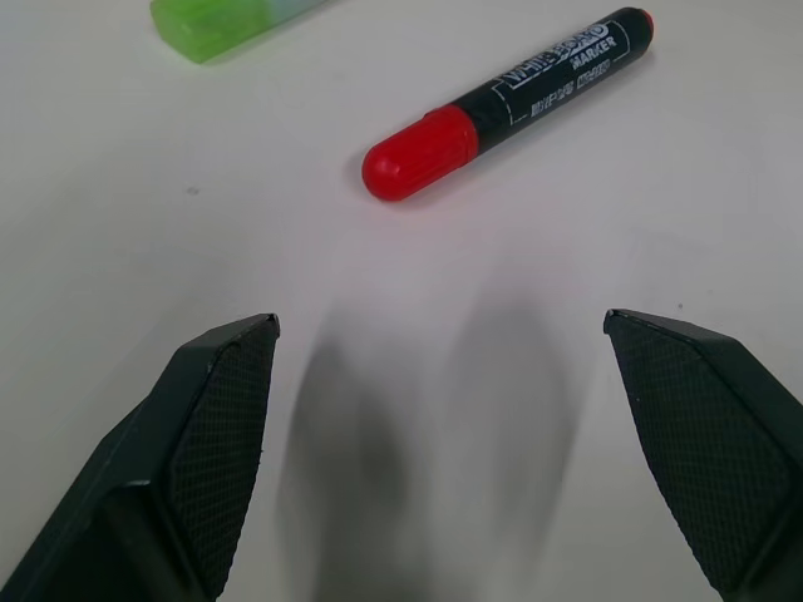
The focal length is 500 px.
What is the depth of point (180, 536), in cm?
5.8
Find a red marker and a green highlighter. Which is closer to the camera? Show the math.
Red marker: pixel (453, 134), depth ≈ 13.8 cm
Green highlighter: pixel (202, 28), depth ≈ 15.9 cm
Compare the depths: 13.8 < 15.9
Closer: red marker
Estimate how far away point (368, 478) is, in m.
0.103
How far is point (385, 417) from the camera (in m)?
0.110
